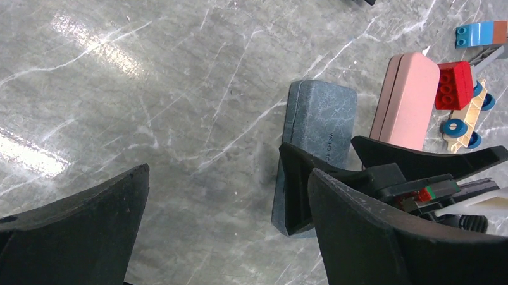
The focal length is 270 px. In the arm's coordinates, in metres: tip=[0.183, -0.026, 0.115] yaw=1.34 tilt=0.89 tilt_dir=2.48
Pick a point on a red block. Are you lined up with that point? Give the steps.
Red block: at (457, 84)
Where the gripper would land if lowered straight down: (177, 146)
Error right in the image: about 0.370 m
Error up in the image: about 0.073 m
Image right, in the arm's axes = (cos(yaw), sin(yaw)) = (cos(1.34), sin(1.34)) = (0.229, 0.973)
Image up, in the arm's axes = (-sin(yaw), cos(yaw)) = (-0.973, 0.229)
Move = error right * image right + error up * image up = 0.370 * (0.229, 0.973) + 0.073 * (-0.973, 0.229) = (0.014, 0.377) m
New position = tip + move = (0.183, -0.026) + (0.014, 0.377) = (0.197, 0.351) m
Length of the move = sqrt(0.014^2 + 0.377^2) = 0.377 m
Lined up (within 0.02 m)? 0.377 >= 0.02, so no
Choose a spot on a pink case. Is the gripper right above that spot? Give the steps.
Pink case: at (412, 77)
Where the gripper would land if lowered straight down: (177, 146)
Error right in the image: about 0.275 m
Error up in the image: about 0.076 m
Image right, in the arm's axes = (cos(yaw), sin(yaw)) = (cos(1.34), sin(1.34)) = (0.229, 0.973)
Image up, in the arm's axes = (-sin(yaw), cos(yaw)) = (-0.973, 0.229)
Move = error right * image right + error up * image up = 0.275 * (0.229, 0.973) + 0.076 * (-0.973, 0.229) = (-0.011, 0.285) m
New position = tip + move = (0.183, -0.026) + (-0.011, 0.285) = (0.172, 0.259) m
Length of the move = sqrt((-0.011)^2 + 0.285^2) = 0.285 m
Lined up (within 0.02 m)? 0.285 >= 0.02, so no
